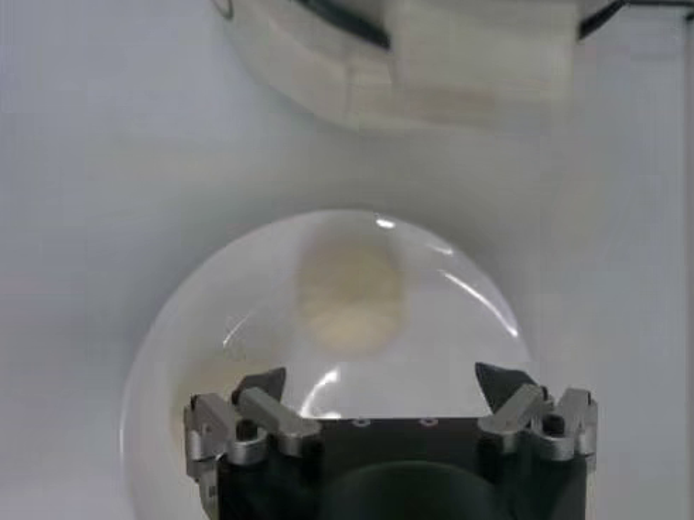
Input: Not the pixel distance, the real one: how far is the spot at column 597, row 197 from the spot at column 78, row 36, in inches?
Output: 17.5 in
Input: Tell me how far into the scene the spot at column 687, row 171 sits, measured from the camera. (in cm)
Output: 43.8 cm
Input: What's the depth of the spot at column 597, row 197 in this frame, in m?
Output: 0.418 m
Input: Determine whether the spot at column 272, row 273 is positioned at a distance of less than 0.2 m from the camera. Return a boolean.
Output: False
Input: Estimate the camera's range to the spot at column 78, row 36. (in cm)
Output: 34.8 cm
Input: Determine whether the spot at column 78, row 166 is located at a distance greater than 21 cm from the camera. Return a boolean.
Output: True
